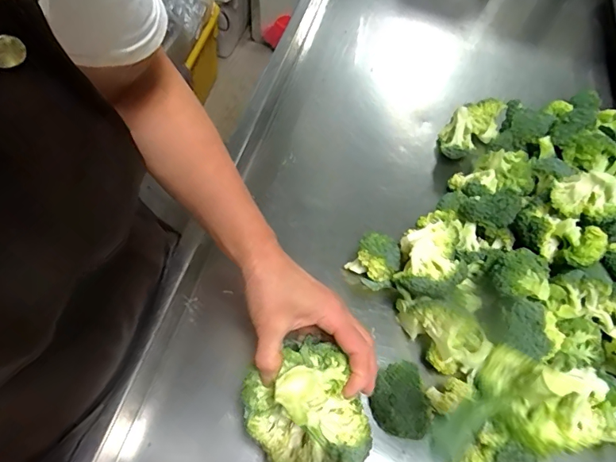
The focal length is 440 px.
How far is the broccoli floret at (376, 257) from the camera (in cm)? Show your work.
Opposite edges: (391, 238), (363, 283)
Real size: about 6.1 cm
Apparent size = sqrt((391 - 363)^2 + (283 - 238)^2) = 53 px
Distance from the camera = focal length * real size / apparent size = 440 * 6.1 / 53 = 50.6 cm
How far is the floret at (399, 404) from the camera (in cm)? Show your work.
Opposite edges: (401, 360), (401, 438)
Real size: about 7.4 cm
Apparent size = 438 - 360 = 78 px
Distance from the camera = focal length * real size / apparent size = 440 * 7.4 / 78 = 41.7 cm
